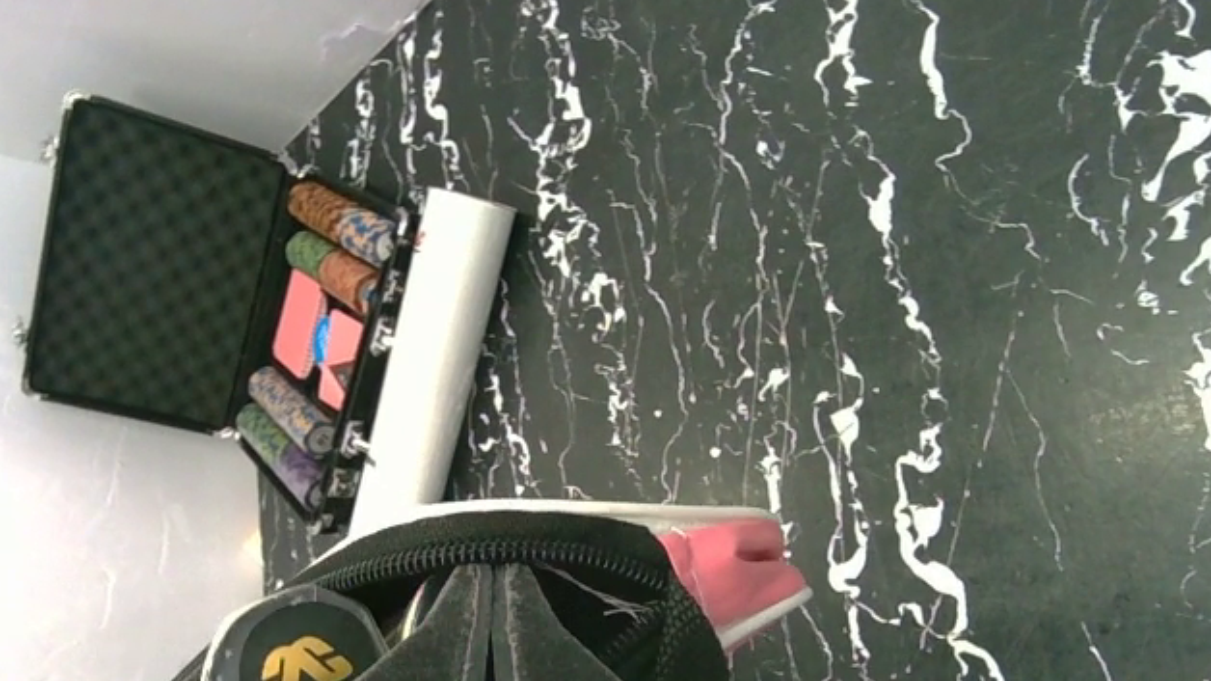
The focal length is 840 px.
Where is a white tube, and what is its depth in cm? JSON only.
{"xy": [452, 278], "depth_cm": 59.6}
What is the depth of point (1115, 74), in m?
0.342
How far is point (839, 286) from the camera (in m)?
0.430
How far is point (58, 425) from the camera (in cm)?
86.8
